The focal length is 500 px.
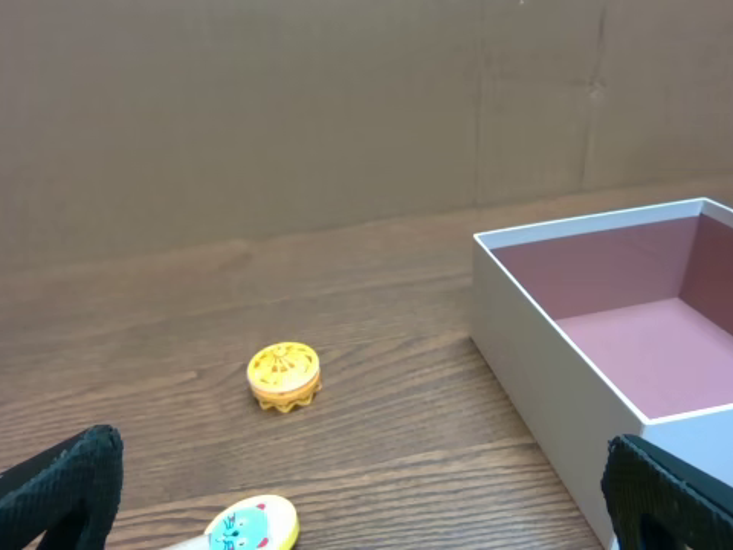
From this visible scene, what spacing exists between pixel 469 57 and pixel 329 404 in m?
0.408

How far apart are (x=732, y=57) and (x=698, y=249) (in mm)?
363

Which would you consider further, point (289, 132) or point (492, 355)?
point (289, 132)

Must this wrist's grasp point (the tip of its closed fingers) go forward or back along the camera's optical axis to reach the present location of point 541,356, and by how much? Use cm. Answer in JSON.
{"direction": "forward", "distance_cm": 18.0}

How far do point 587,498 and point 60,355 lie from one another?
1.370ft

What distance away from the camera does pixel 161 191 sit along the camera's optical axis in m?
0.558

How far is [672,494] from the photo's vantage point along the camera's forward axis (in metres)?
0.075

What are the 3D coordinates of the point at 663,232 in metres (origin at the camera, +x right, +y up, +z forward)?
(0.231, 0.033, 0.383)

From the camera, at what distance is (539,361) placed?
27.8 centimetres

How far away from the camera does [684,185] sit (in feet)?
2.105

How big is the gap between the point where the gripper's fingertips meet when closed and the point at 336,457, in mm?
225

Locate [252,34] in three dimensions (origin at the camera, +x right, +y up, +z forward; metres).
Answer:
(-0.115, 0.242, 0.498)

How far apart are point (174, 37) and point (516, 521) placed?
507 mm

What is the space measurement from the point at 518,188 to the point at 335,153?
239 millimetres

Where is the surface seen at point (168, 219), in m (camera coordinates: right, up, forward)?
(-0.230, 0.065, 0.575)

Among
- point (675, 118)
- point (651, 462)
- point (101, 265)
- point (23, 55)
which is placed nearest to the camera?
point (651, 462)

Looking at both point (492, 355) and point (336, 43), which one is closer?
point (492, 355)

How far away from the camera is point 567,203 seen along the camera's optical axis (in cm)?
62.0

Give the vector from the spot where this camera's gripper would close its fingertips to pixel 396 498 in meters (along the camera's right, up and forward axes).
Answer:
(0.018, -0.091, 0.182)

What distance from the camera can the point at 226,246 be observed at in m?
0.590

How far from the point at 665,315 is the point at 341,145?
0.366 meters

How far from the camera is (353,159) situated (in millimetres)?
576

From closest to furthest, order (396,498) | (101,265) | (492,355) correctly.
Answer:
(396,498) → (492,355) → (101,265)

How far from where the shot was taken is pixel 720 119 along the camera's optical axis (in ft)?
2.069

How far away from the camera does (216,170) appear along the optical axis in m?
0.556

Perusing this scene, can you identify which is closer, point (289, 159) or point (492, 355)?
point (492, 355)

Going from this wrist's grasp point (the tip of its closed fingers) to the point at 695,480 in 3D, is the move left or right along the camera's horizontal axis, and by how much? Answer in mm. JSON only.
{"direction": "right", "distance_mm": 50}
